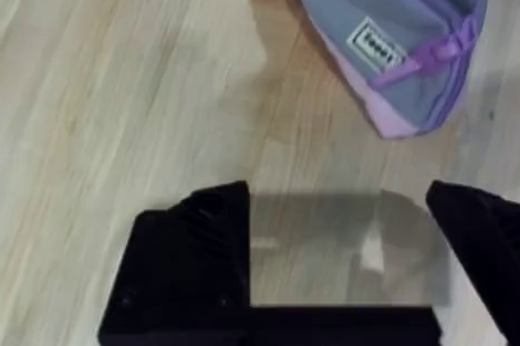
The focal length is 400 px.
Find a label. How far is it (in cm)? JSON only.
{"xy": [372, 43], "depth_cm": 25.7}
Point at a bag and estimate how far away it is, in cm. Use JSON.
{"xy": [396, 11], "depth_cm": 23.5}
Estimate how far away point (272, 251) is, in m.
0.291
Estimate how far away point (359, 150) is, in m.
0.301
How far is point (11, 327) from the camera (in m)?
0.291
